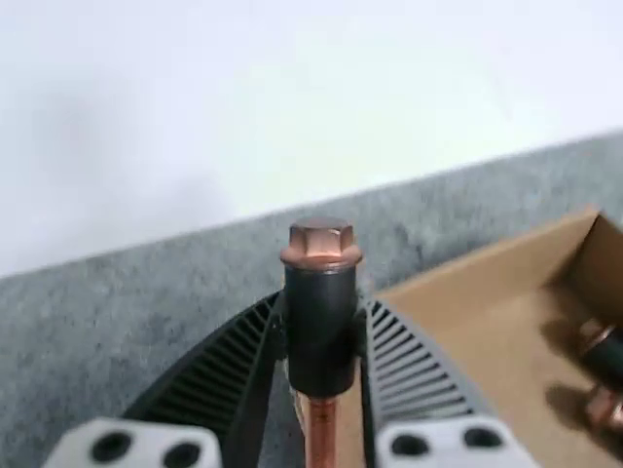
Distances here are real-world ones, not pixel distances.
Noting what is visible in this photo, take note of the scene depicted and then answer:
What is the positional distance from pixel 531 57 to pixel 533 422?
0.19m

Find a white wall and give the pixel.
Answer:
(292, 97)

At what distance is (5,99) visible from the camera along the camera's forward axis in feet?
0.66

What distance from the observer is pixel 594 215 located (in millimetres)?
198

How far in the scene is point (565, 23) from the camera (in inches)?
9.34

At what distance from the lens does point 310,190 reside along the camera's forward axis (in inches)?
11.23

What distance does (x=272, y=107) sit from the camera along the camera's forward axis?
0.768ft

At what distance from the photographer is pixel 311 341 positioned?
0.379ft

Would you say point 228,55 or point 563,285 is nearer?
point 228,55

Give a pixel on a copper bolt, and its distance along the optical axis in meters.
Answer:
(320, 244), 0.109 meters

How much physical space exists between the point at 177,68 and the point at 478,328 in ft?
0.64

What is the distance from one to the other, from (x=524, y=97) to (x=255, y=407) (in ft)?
0.83

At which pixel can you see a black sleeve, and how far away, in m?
[320,342], 0.115 m

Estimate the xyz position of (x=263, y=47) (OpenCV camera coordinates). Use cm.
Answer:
(-2.3, -8.9, 20.9)

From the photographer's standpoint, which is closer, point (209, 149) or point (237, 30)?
point (237, 30)

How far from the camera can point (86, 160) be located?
0.23 meters

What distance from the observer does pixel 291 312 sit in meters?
0.12

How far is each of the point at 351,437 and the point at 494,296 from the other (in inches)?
3.97

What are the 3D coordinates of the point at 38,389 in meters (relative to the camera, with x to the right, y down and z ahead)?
(-0.143, 0.081, 0.230)

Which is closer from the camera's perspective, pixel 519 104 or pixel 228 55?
pixel 228 55
